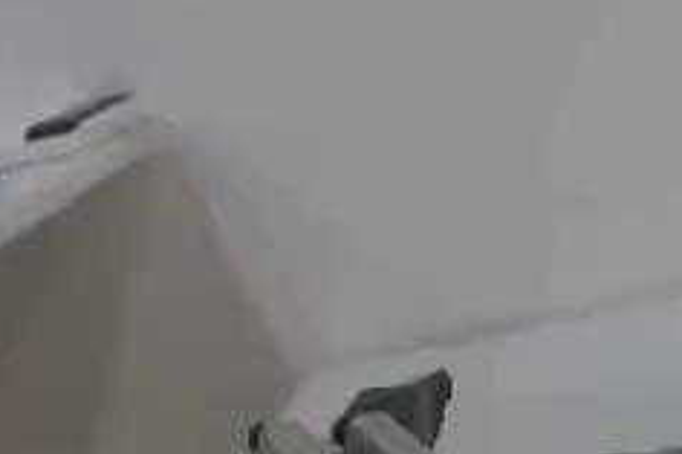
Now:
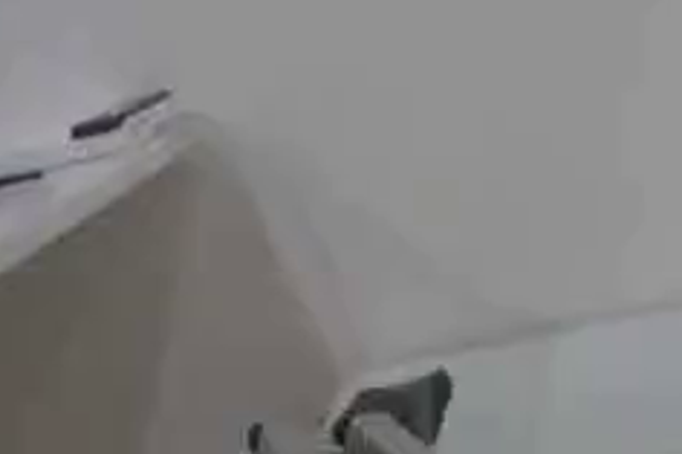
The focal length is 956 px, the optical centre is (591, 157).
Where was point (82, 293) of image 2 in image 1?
[35, 293]
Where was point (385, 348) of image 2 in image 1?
[340, 347]
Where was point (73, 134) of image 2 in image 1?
[29, 135]
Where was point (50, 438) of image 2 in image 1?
[1, 438]
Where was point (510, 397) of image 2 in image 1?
[462, 396]
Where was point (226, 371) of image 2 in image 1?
[181, 371]
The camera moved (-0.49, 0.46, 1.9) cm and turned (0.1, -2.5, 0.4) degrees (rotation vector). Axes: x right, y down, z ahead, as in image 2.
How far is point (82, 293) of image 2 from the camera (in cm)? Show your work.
In image 1: (35, 293)
Lens distortion: small
Without the rotation = (35, 293) rotated by (-0.1, 2.5, -0.4) degrees = (90, 295)
Disparity in x = 90 - 82 = 8 px, too small to triangulate
Depth ≈ 72.4 cm
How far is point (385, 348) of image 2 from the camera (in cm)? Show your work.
In image 1: (340, 347)
Lens distortion: small
Without the rotation = (340, 347) rotated by (-0.1, 2.5, -0.4) degrees = (385, 348)
Disparity in x = 385 - 385 = 0 px, too small to triangulate
Depth ≈ 72.3 cm
